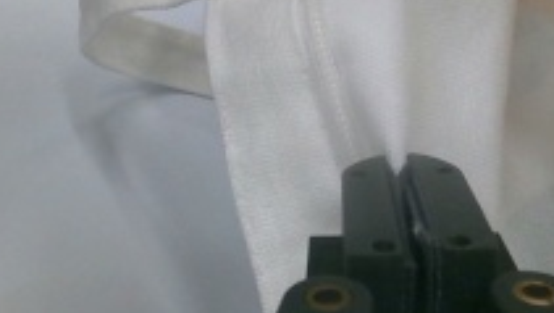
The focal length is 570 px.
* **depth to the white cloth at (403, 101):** 136 mm
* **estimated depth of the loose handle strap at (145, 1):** 198 mm
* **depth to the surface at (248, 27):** 180 mm
